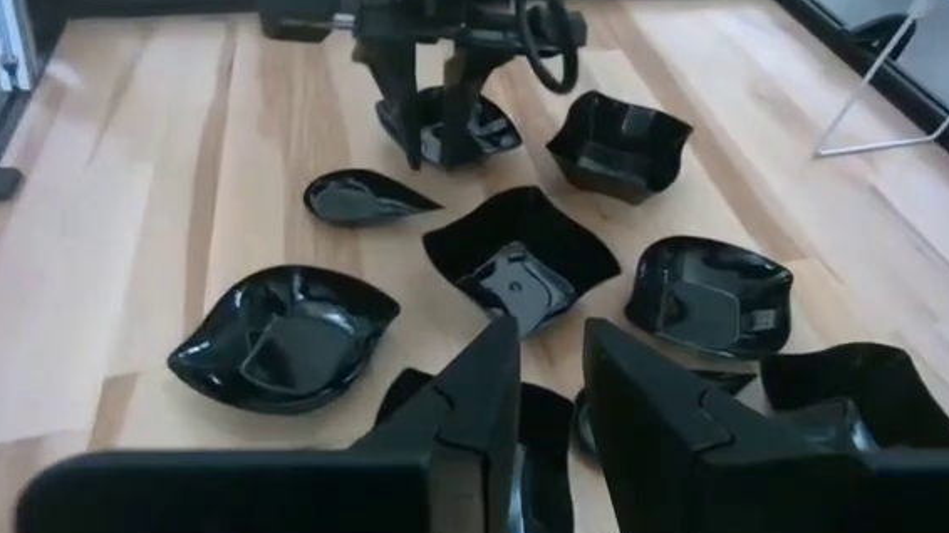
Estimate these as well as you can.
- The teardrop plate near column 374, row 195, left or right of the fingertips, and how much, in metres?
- 0.096 metres left
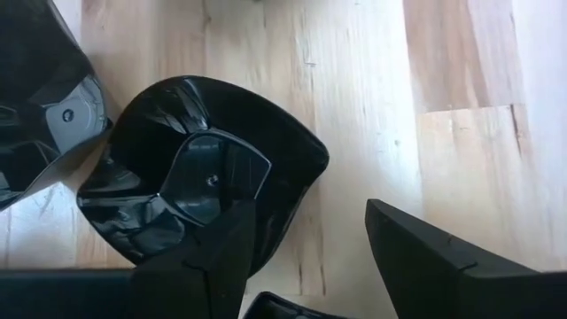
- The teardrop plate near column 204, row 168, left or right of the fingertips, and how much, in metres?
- 0.041 metres left
